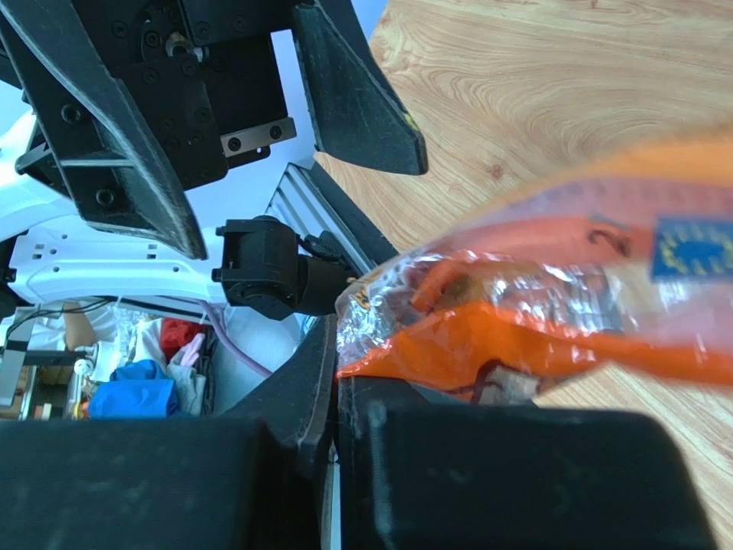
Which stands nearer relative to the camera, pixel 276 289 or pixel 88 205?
pixel 88 205

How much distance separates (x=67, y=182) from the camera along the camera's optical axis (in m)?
0.169

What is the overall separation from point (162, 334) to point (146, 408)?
17.4cm

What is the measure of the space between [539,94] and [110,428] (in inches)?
17.07

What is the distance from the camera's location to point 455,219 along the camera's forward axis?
17.72 inches

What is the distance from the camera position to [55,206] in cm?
32.5

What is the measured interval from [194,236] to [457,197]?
35.6 centimetres

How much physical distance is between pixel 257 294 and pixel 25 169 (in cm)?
21.3

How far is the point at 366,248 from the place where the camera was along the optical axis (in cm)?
55.8

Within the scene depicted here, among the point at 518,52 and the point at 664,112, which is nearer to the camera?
the point at 664,112

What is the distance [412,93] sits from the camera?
21.83 inches

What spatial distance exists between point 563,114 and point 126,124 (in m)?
0.340

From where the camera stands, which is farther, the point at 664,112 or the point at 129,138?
the point at 664,112

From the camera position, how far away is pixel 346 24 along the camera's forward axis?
0.174m

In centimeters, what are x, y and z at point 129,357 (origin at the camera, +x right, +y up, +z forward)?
(-63.3, -22.1, 127.8)

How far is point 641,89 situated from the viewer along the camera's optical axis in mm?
337

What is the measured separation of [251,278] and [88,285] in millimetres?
154

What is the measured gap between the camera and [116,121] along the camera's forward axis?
0.438 ft

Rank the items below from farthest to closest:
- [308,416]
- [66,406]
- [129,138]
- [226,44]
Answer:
[66,406] > [226,44] > [129,138] > [308,416]

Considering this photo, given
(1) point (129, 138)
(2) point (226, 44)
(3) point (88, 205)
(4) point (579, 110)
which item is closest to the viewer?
(1) point (129, 138)

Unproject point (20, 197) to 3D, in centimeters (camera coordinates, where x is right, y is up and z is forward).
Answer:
(-23.4, 5.2, 31.8)

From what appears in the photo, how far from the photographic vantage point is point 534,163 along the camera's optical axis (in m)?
0.395

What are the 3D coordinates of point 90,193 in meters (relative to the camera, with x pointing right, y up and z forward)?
(-0.100, 0.030, 0.173)
